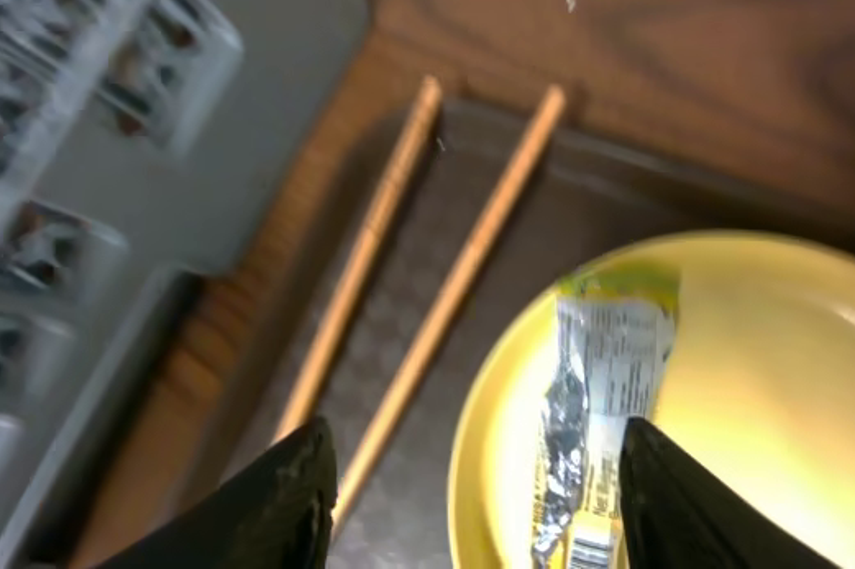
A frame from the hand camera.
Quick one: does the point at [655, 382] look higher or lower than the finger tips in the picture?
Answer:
higher
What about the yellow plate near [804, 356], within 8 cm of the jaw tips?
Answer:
no
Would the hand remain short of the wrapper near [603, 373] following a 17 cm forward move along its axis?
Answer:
no
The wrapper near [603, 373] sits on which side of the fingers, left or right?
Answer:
right
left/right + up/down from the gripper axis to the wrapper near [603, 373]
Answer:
right 4.4 cm; down 3.5 cm
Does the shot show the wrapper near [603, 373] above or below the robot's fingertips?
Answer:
above
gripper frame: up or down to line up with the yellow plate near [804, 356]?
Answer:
down
